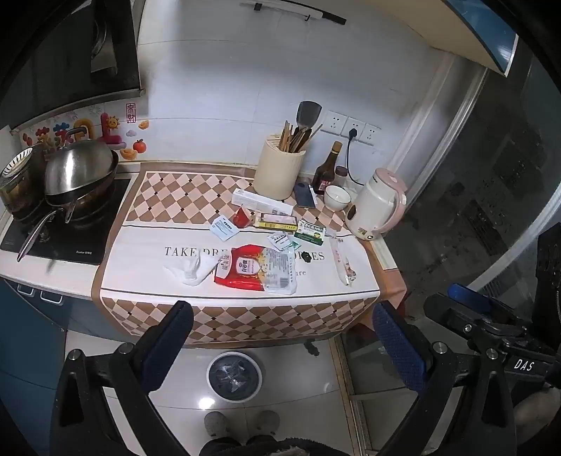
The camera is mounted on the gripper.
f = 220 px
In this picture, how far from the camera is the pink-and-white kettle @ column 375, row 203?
I'd estimate 66.1 centimeters.

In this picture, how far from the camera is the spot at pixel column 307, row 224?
I'd estimate 72.8 centimeters.

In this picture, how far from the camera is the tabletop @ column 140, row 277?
I'd estimate 46.2 centimeters.

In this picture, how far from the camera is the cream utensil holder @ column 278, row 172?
I'd estimate 71.8 centimeters.

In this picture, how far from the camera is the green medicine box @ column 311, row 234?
I'd estimate 70.2 centimeters.

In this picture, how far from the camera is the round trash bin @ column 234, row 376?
I'd estimate 89.6 centimeters.

